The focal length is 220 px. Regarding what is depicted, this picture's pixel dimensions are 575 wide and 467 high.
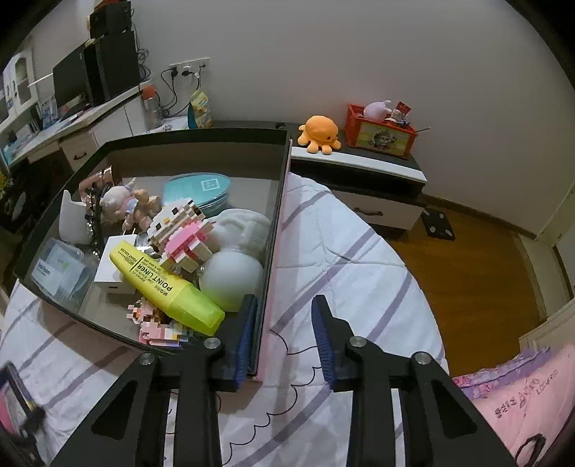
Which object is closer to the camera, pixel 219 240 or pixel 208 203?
pixel 219 240

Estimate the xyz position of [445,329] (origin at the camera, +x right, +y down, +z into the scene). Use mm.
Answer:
(775, 392, 788)

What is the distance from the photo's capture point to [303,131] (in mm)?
930

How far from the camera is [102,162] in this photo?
0.224m

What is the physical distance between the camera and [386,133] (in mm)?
825

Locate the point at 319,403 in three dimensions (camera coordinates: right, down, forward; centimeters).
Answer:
(2.4, 10.3, 11.7)

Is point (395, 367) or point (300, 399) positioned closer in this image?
point (395, 367)

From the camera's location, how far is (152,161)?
24.3 cm

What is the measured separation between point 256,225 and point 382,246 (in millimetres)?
126

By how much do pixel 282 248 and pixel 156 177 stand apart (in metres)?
0.194

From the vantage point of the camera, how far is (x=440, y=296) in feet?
2.928

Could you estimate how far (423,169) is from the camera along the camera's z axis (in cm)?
113.0

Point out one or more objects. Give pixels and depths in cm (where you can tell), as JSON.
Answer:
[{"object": "white ball", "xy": [231, 278], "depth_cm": 12.8}, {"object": "pink pillow", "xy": [520, 399]}, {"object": "pink black-rimmed bin", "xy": [275, 214], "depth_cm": 14.2}, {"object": "yellow highlighter", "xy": [164, 285], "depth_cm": 12.0}]

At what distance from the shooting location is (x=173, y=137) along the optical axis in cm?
22.4

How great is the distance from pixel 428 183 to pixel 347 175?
2.552 ft

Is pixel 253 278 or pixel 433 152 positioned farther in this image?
pixel 433 152

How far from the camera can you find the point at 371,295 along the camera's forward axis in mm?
165

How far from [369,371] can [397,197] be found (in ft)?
3.285
